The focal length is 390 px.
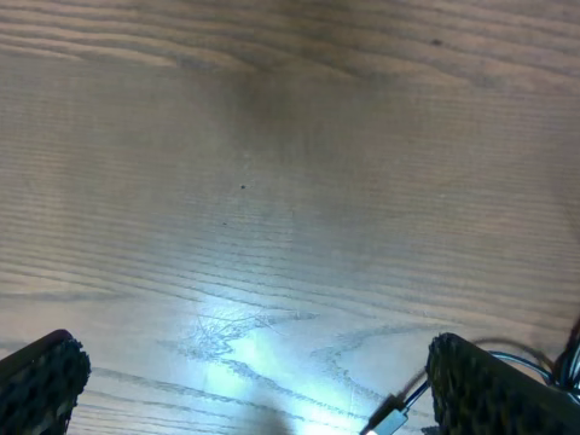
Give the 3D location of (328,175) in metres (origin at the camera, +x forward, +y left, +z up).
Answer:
(0.302, -0.028, 0.032)

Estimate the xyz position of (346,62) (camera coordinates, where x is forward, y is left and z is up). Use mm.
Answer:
(298, -41, 117)

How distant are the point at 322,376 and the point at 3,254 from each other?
0.899ft

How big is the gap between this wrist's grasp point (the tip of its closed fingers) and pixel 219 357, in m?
0.229

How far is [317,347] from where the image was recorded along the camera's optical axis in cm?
30.8

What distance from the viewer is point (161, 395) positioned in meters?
0.306

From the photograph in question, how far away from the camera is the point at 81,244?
0.298m

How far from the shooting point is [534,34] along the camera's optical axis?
302 mm

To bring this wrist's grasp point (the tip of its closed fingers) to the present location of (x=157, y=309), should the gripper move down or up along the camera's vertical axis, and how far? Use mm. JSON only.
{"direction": "down", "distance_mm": 39}

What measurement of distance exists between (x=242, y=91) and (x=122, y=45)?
10.0cm

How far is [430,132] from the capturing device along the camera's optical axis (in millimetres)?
303

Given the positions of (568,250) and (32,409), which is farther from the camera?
(568,250)

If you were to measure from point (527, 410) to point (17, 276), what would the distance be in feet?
1.136

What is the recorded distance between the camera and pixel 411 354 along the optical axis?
0.310 m

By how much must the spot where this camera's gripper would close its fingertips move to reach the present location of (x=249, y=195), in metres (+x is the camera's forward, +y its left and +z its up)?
(0.206, 0.022, 0.051)

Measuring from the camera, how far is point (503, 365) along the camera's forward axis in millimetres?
80

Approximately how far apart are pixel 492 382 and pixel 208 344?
10.09 inches

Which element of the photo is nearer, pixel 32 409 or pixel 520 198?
pixel 32 409

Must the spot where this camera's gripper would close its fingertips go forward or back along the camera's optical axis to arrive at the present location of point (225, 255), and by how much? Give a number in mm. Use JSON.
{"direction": "forward", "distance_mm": 208}

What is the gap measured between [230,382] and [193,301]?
0.071m

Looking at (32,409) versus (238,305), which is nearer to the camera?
(32,409)

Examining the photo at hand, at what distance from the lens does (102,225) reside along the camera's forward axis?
0.298 meters

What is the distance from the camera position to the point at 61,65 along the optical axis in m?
0.291

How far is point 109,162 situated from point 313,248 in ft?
0.567

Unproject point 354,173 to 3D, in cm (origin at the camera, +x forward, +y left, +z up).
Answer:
(30.2, -4.8, 3.3)
